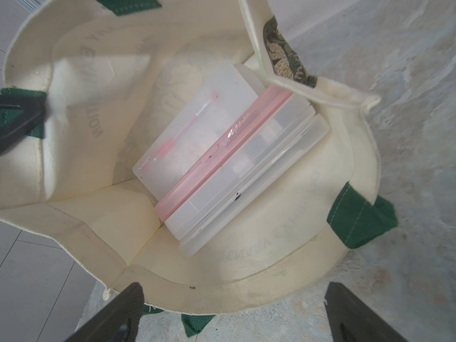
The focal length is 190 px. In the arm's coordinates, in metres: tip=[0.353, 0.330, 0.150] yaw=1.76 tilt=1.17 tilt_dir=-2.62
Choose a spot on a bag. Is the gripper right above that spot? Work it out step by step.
Bag: pixel (66, 213)
Going straight down, the gripper lands at: (322, 304)
Gap right in the image ≈ -0.195 m
Gap up in the image ≈ 0.075 m
Image right, in the arm's axes = (cos(yaw), sin(yaw)) = (cos(1.76), sin(1.76)) = (-0.188, 0.982)
Image up, in the arm's axes = (-sin(yaw), cos(yaw)) = (-0.982, -0.188)
Move = gap right × image right + gap up × image up = -0.195 × (-0.188, 0.982) + 0.075 × (-0.982, -0.188) = (-0.037, -0.206) m
Goal = tip + move = (0.353, 0.330) + (-0.037, -0.206) = (0.316, 0.124) m
Distance to move = √((-0.037)² + (-0.206)²) = 0.209 m
Lined up (within 0.02 m)? 0.209 ≥ 0.02, so no
